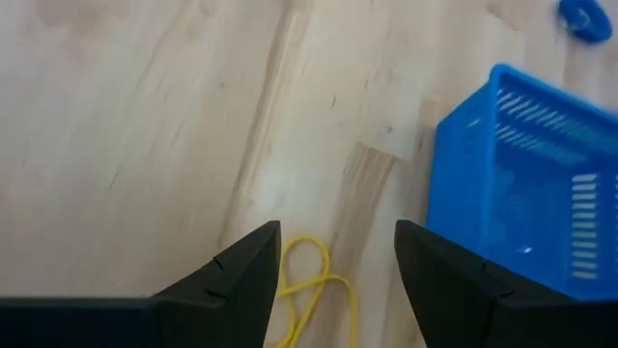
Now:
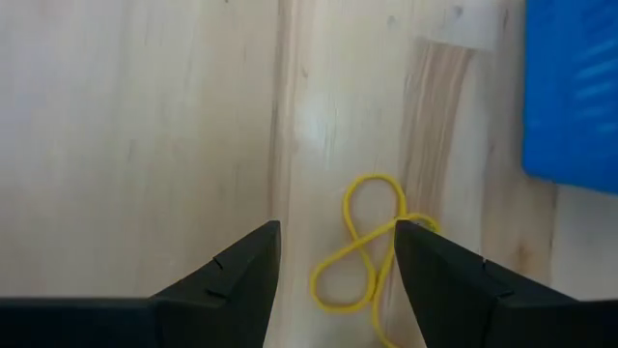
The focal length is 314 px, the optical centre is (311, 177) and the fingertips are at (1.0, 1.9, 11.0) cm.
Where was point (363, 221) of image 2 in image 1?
[294, 274]
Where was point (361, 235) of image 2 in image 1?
[291, 285]
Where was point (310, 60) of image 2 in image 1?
[275, 139]
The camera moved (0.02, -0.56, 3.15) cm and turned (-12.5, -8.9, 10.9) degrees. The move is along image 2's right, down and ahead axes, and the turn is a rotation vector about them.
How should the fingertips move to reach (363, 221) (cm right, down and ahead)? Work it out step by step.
In image 1: (294, 274)
Lens distortion: small
Corrected for the turn = (294, 274) rotated by (12.5, 8.9, -10.9) degrees = (354, 200)
Disparity in y = 200 - 221 = -21 px
Pixels from centre = 200 - 177 = 23 px
Depth = (focal length · move down - pixels from centre · move ahead) / disparity = (314 · (-0.56) - 23 · 3.15) / (-21) = (-175.84 - 72.45) / (-21) = -248.29 / (-21) = 11.8 cm
Right of the camera = (x - centre x) · depth / focal length = (363 - 311) · 11.8 / 314 = 2.0 cm
Down from the camera = (y - centre y) · depth / focal length = (221 - 177) · 11.8 / 314 = 1.7 cm
From the fingertips = (right, down, depth) - fingertips = (2.0, 1.7, 11.8) - (1.0, 1.9, 11.0) = (1.0, -0.2, 0.8) cm
Would closing now pinch that exact spot? maybe
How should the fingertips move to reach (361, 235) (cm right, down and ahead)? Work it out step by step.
In image 1: (291, 285)
Lens distortion: small
Corrected for the turn = (291, 285) rotated by (12.5, 8.9, -10.9) degrees = (353, 211)
Disparity in y = 211 - 235 = -24 px
Pixels from centre = 211 - 177 = 34 px
Depth = (focal length · move down - pixels from centre · move ahead) / disparity = (314 · (-0.56) - 34 · 3.15) / (-24) = (-175.84 - 107.1) / (-24) = -282.94 / (-24) = 11.8 cm
Right of the camera = (x - centre x) · depth / focal length = (361 - 311) · 11.8 / 314 = 1.9 cm
Down from the camera = (y - centre y) · depth / focal length = (235 - 177) · 11.8 / 314 = 2.2 cm
From the fingertips = (right, down, depth) - fingertips = (1.9, 2.2, 11.8) - (1.0, 1.9, 11.0) = (0.9, 0.3, 0.8) cm
Would closing now pinch that exact spot? maybe
